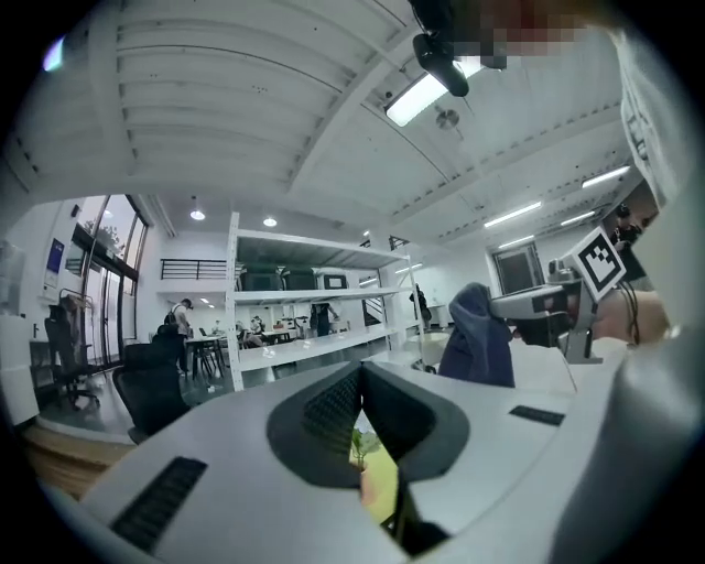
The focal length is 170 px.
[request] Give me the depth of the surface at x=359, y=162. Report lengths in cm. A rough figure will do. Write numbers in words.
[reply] one hundred seventy-one centimetres
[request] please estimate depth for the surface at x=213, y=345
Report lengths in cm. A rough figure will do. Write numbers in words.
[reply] two hundred ninety-eight centimetres
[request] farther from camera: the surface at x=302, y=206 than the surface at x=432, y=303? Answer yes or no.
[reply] no
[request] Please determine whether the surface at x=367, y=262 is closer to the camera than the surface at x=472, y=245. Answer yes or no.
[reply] yes
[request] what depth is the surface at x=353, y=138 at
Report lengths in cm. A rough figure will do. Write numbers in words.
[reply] one hundred thirty-seven centimetres
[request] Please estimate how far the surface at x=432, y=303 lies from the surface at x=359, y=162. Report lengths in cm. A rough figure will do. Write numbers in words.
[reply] four hundred ninety-four centimetres
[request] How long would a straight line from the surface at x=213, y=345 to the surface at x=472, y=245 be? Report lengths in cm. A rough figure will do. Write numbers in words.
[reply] seven hundred thirty-six centimetres
